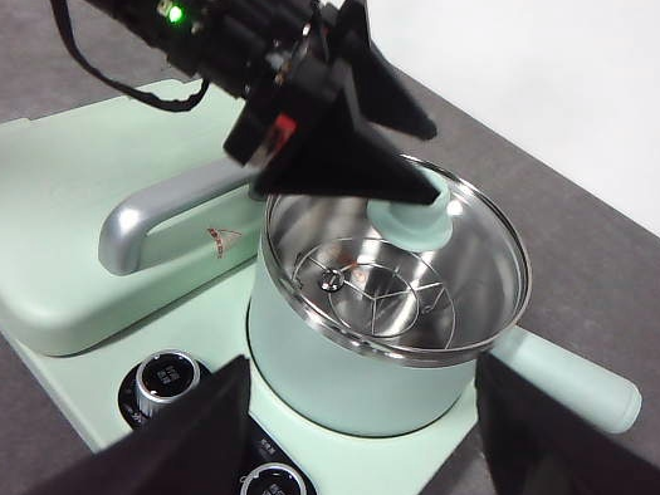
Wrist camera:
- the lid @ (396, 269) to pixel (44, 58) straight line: 46.8 cm.
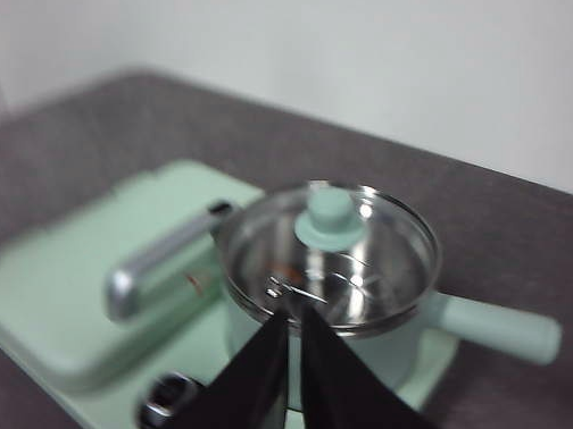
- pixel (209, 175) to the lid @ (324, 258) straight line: 24.3 cm.
